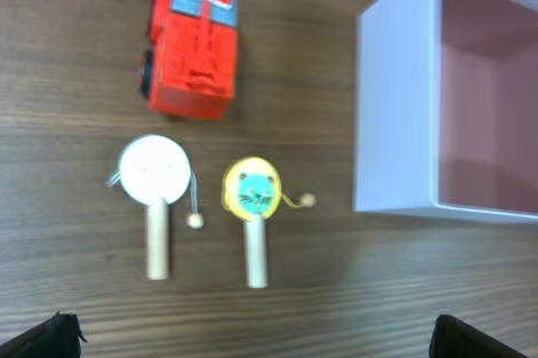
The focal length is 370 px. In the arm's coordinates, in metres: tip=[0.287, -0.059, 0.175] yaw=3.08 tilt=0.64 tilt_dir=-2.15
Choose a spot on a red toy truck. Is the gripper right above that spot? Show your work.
Red toy truck: pixel (191, 63)
Where the gripper would land: (169, 270)
Gap right in the image: about 0.002 m
Gap up in the image: about 0.130 m
Image right, in the arm's axes = (cos(yaw), sin(yaw)) = (cos(3.08), sin(3.08)) = (-0.998, 0.062)
Image up, in the arm's axes = (-sin(yaw), cos(yaw)) = (-0.062, -0.998)
Move = gap right * image right + gap up * image up = 0.002 * (-0.998, 0.062) + 0.130 * (-0.062, -0.998) = (-0.010, -0.130) m
New position = tip + move = (0.287, -0.059) + (-0.010, -0.130) = (0.277, -0.189) m
Distance to move = sqrt((-0.010)^2 + (-0.130)^2) = 0.130 m
Lined up (within 0.02 m)? 0.130 >= 0.02, so no
